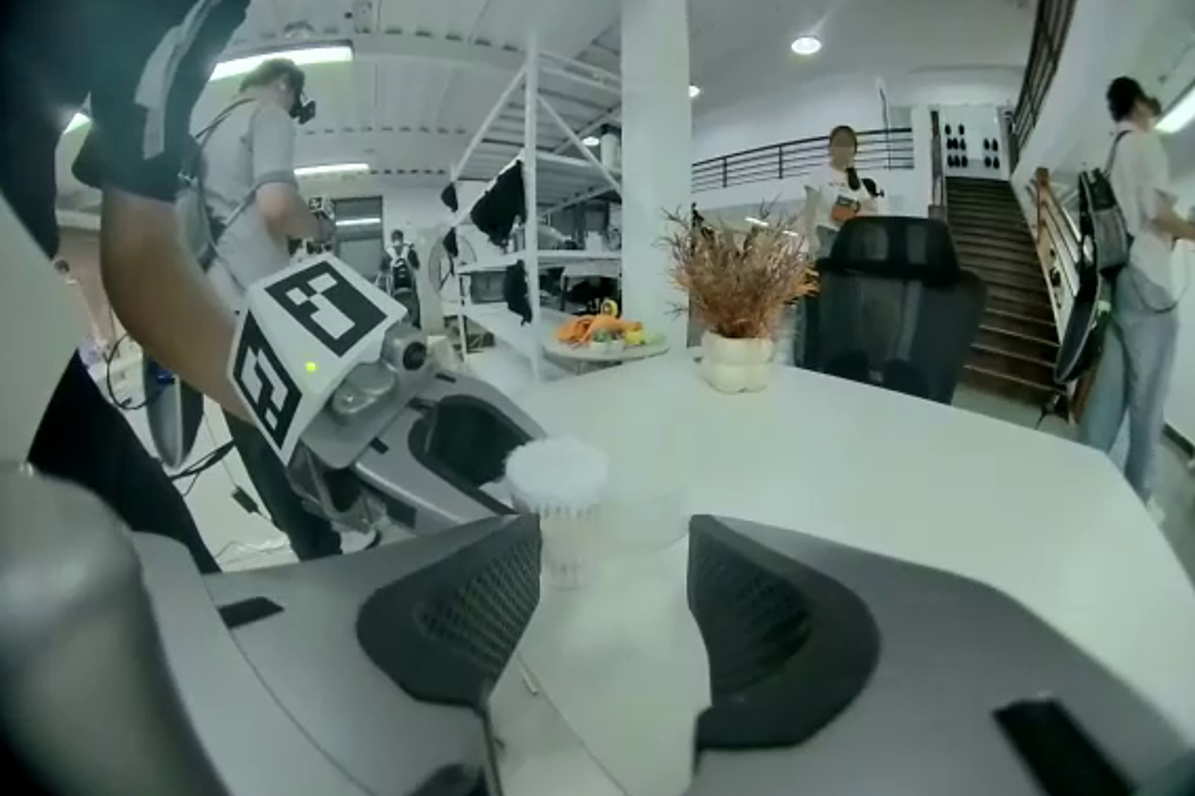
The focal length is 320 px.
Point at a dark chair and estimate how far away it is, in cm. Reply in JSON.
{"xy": [893, 322], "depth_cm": 67.5}
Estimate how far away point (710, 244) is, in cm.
38.8
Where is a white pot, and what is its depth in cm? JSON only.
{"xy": [738, 362], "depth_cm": 42.0}
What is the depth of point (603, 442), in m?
0.340
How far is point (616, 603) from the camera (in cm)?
16.1
